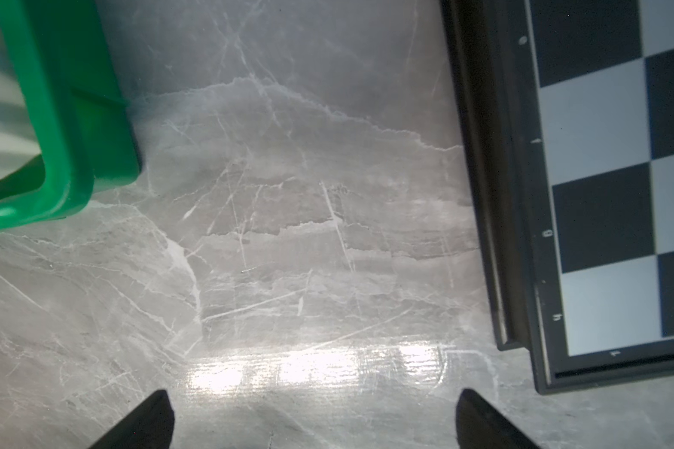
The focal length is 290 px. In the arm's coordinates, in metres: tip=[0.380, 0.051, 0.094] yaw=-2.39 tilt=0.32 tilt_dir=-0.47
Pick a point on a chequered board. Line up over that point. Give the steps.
Chequered board: pixel (635, 51)
Where the gripper would land: (331, 307)
Offset right in the image ≈ 0.113 m
Offset up in the image ≈ 0.113 m
Image right, in the arm's axes = (cos(yaw), sin(yaw)) = (cos(-2.39), sin(-2.39)) = (-0.731, -0.683)
Image up, in the arm's axes = (-sin(yaw), cos(yaw)) = (0.683, -0.731)
Move = offset right * image right + offset up * image up = 0.113 * (-0.731, -0.683) + 0.113 * (0.683, -0.731) = (-0.005, -0.160) m
New position = tip + move = (0.380, 0.051) + (-0.005, -0.160) = (0.375, -0.109) m
Length of the move = sqrt((-0.005)^2 + (-0.160)^2) = 0.160 m
Lined up before the move (within 0.02 m)? 0.160 >= 0.02, so no
